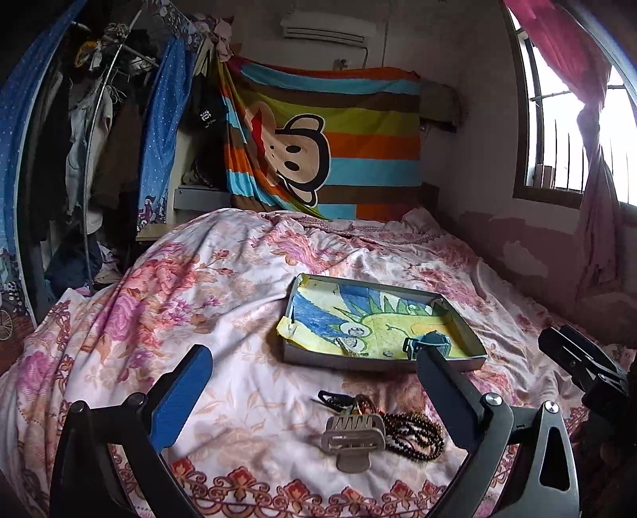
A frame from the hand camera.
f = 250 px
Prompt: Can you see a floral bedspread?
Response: Yes

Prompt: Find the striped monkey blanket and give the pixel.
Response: [318, 144]

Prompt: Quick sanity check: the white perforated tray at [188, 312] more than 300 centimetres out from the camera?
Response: I can't see the white perforated tray here.

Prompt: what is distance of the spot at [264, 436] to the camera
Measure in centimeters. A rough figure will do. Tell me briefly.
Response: The estimated depth of the spot at [264, 436] from the camera is 19 centimetres.

